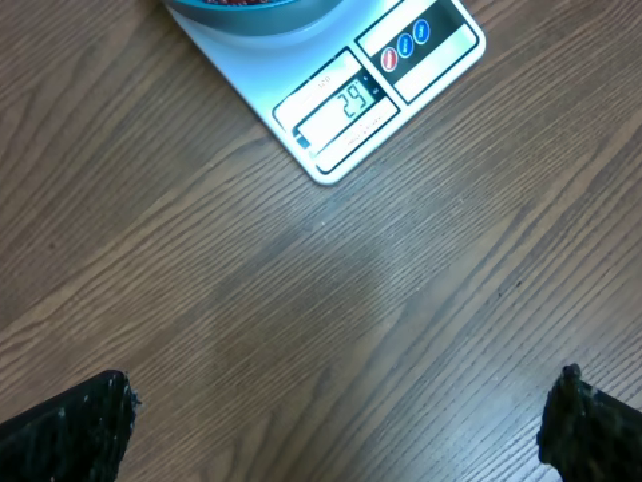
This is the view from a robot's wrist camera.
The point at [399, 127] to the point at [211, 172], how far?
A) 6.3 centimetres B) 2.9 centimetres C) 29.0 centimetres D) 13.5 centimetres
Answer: D)
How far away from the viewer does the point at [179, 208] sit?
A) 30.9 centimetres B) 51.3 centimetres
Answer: A)
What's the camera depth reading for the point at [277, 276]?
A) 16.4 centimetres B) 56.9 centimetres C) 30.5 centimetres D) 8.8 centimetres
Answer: C)
